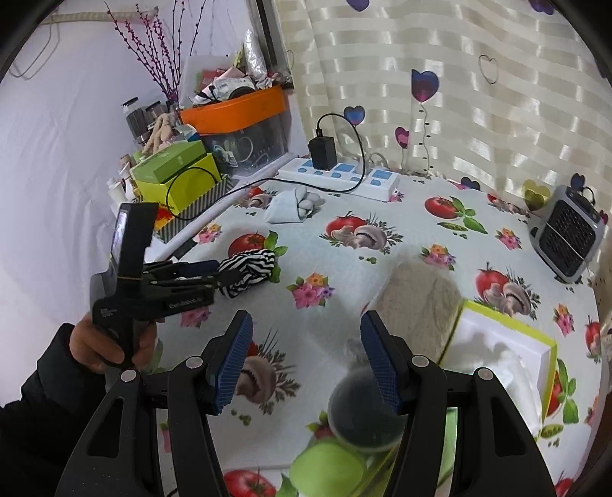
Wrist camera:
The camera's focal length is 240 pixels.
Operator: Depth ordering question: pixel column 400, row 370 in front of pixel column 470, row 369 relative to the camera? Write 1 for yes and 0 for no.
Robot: 1
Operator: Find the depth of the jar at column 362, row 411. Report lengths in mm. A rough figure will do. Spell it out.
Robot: One hundred forty-one millimetres
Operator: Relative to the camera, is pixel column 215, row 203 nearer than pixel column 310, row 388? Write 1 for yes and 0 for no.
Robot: 0
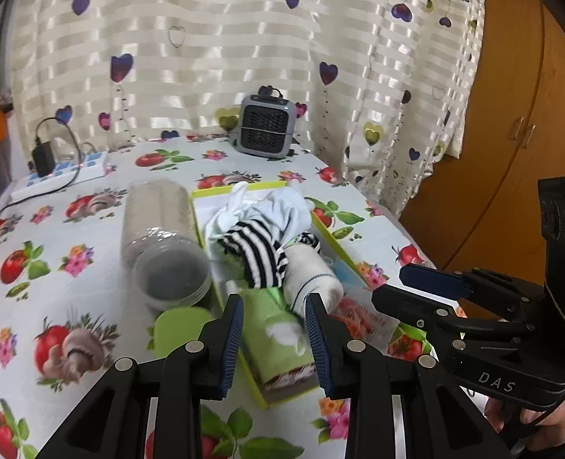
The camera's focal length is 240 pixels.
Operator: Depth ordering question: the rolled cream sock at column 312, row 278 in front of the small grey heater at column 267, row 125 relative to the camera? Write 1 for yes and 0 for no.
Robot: 1
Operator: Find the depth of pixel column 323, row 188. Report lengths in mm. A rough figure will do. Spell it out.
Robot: Four hundred forty-nine millimetres
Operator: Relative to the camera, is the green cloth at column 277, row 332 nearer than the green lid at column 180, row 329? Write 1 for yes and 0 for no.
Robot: 0
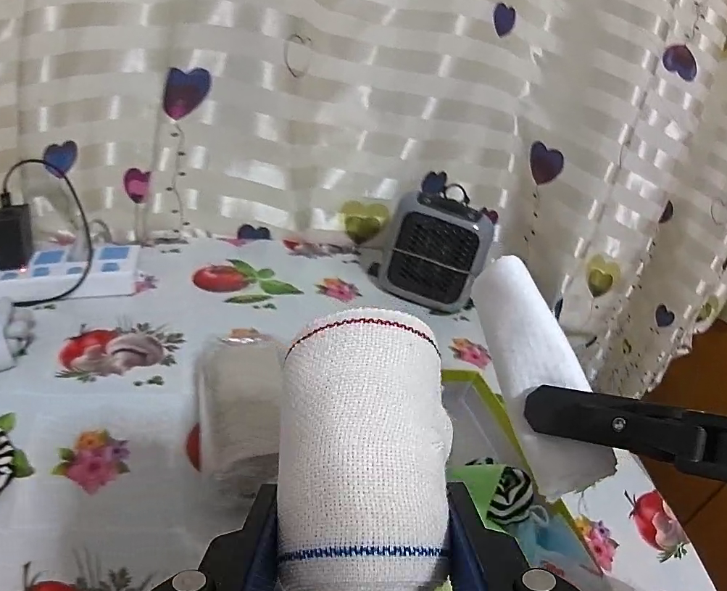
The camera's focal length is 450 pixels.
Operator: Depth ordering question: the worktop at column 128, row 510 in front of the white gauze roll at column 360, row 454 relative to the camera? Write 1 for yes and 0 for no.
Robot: 0
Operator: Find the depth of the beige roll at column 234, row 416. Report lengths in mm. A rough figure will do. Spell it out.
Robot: Two hundred fifty millimetres
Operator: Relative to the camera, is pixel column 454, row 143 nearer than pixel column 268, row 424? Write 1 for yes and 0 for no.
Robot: 0
